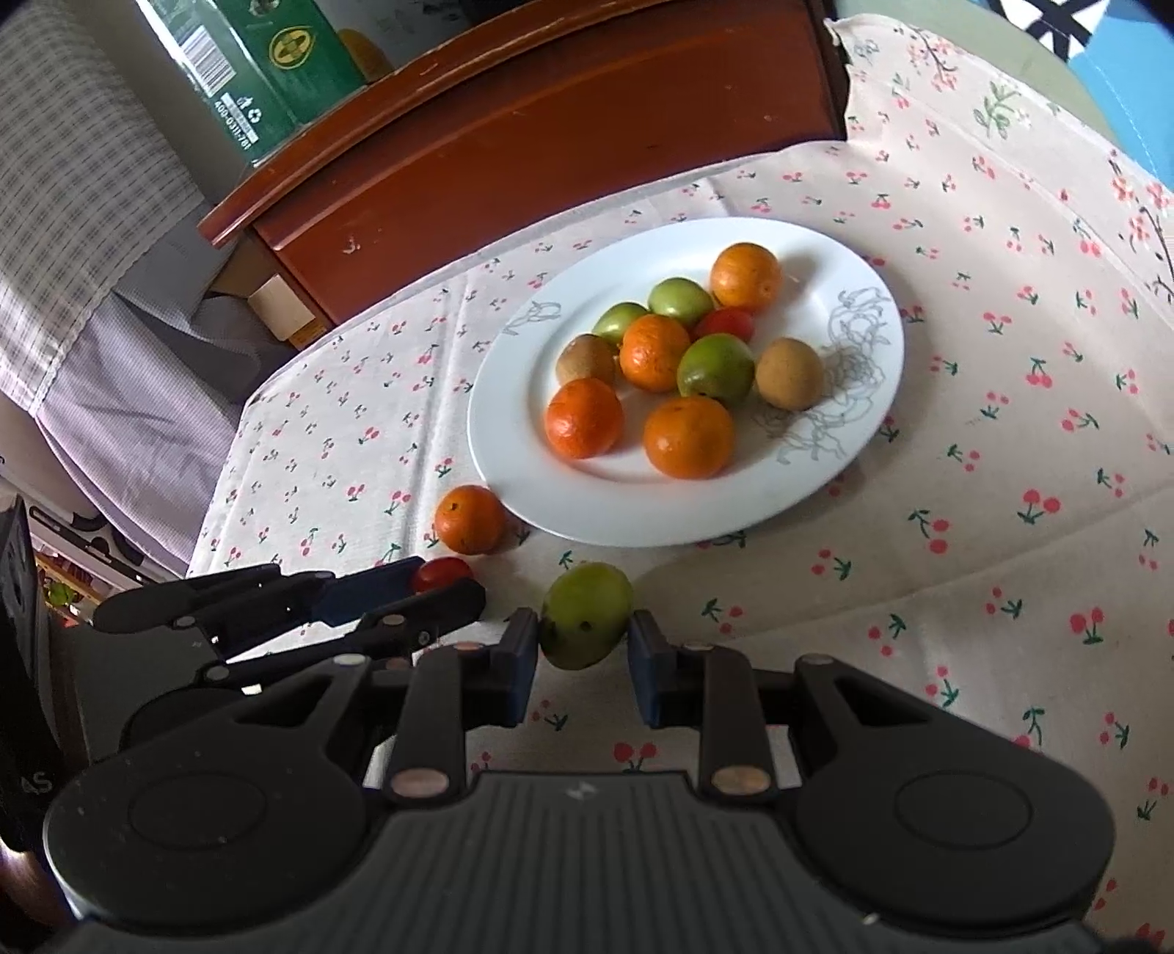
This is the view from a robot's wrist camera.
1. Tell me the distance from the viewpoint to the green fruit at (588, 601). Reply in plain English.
Approximately 137mm.
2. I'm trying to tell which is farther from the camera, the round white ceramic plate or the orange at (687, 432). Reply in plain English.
I'd go with the round white ceramic plate.
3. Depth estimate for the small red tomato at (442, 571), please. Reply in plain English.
Roughly 212mm.
